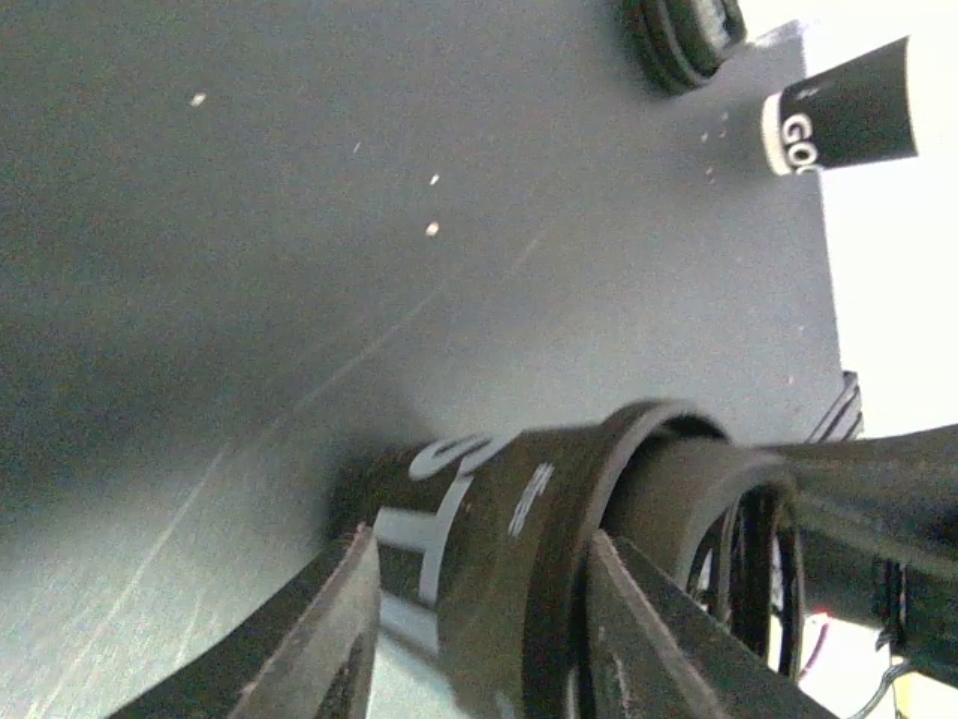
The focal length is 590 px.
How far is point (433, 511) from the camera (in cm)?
13.6
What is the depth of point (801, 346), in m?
0.497
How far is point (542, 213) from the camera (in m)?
0.245
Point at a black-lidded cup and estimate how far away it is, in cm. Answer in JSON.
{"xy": [876, 108], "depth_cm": 38.6}
